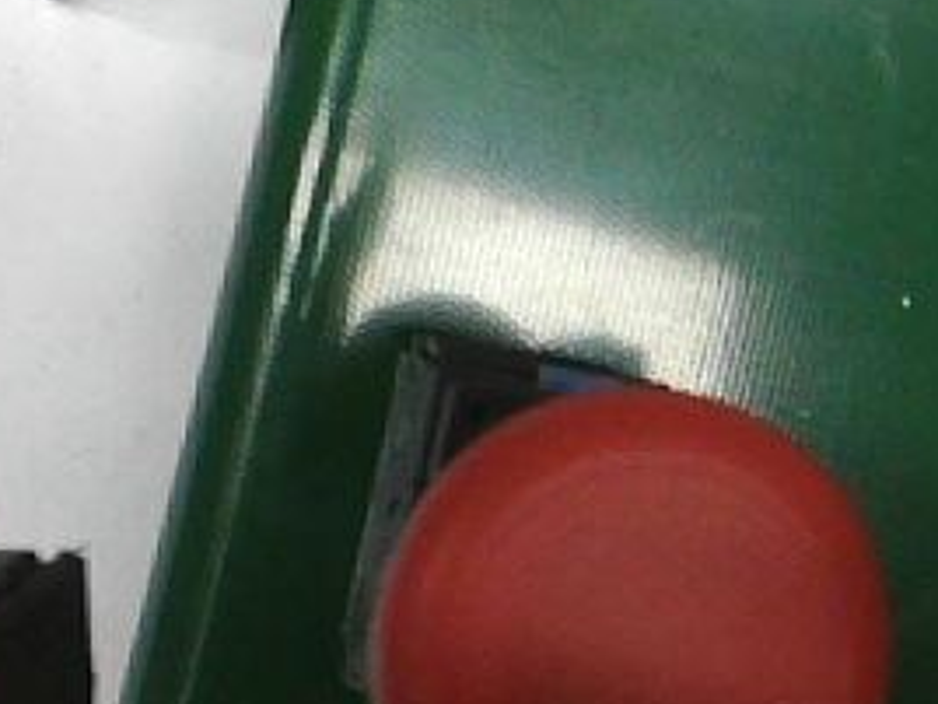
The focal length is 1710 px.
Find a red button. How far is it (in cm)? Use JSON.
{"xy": [631, 642], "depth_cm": 12.4}
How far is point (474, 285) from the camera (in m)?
0.197
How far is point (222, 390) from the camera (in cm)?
19.6
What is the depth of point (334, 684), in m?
0.195
